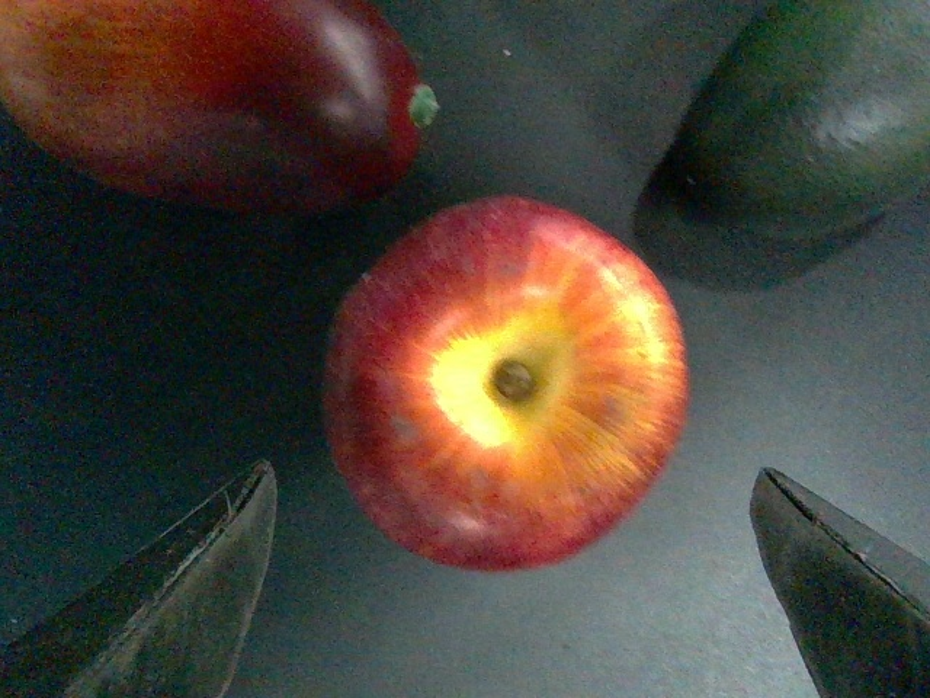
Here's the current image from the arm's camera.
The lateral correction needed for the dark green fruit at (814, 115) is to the right.
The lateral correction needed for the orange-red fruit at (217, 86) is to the left.
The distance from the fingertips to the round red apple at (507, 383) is 0.7 inches.
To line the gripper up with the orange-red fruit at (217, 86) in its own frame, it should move 2.3 inches left and 2.3 inches up.
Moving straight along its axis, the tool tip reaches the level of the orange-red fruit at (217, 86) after 2.0 inches.
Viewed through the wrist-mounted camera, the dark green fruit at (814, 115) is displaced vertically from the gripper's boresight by 2.1 inches up.
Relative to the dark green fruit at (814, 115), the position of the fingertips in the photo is lower.
